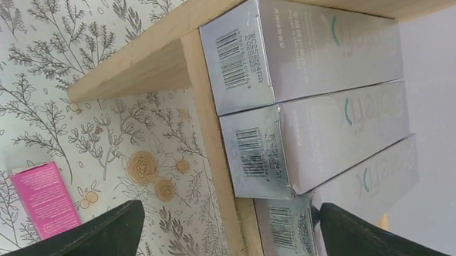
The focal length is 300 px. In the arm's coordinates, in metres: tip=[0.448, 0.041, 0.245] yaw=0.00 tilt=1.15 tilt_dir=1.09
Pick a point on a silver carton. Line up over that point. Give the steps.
Silver carton: at (274, 51)
Going straight down, the gripper lands at: (75, 200)
Offset right in the picture ≈ -0.007 m (measured in the arm's xy plane; from this camera angle, the point appears right of the landing spot)
Offset up in the picture ≈ 0.067 m
Picture right, in the arm's axes = (cos(yaw), sin(yaw)) = (cos(0.00), sin(0.00)) = (1.000, 0.000)
Picture up, in the arm's axes = (-sin(yaw), cos(yaw)) = (0.000, 1.000)
Move = offset right × picture right + offset up × picture up = -0.007 × (1.000, 0.000) + 0.067 × (0.000, 1.000) = (-0.007, 0.067) m
New position = tip + move = (0.448, 0.041) + (-0.007, 0.067) = (0.441, 0.108) m
Length of the move = √((-0.007)² + 0.067²) = 0.067 m
Lined up before moving (within 0.02 m)? 0.067 ≥ 0.02, so no
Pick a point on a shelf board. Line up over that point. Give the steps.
Shelf board: at (149, 64)
Going straight down, the gripper lands at: (75, 200)
Offset right in the picture ≈ -0.005 m (measured in the arm's xy plane; from this camera angle, the point appears right of the landing spot)
Offset up in the picture ≈ 0.094 m
Picture right, in the arm's axes = (cos(yaw), sin(yaw)) = (cos(0.00), sin(0.00)) = (1.000, 0.000)
Picture up, in the arm's axes = (-sin(yaw), cos(yaw)) = (0.000, 1.000)
Move = offset right × picture right + offset up × picture up = -0.005 × (1.000, 0.000) + 0.094 × (0.000, 1.000) = (-0.005, 0.094) m
New position = tip + move = (0.448, 0.041) + (-0.005, 0.094) = (0.443, 0.135) m
Length of the move = √((-0.005)² + 0.094²) = 0.094 m
Lined up before moving (within 0.02 m)? 0.094 ≥ 0.02, so no
